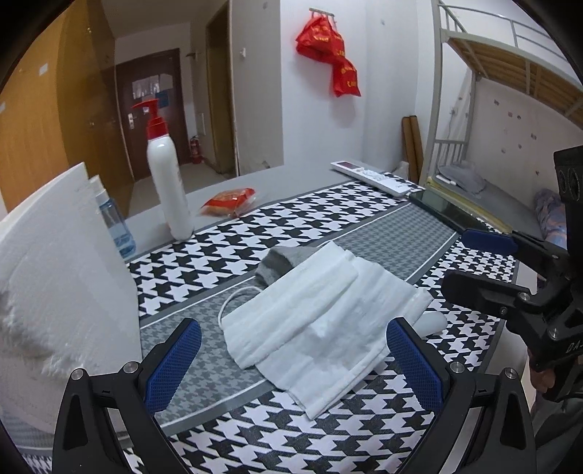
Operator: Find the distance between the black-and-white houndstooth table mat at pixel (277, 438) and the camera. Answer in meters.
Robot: 0.116 meters
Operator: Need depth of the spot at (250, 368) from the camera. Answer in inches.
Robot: 6.3 inches
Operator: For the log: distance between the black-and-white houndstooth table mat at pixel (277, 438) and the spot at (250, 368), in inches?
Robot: 2.4 inches
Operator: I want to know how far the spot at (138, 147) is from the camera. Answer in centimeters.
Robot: 258.2 centimeters
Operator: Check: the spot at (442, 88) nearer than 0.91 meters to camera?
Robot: No
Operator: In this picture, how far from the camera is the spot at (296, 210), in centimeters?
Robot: 34.5 centimeters
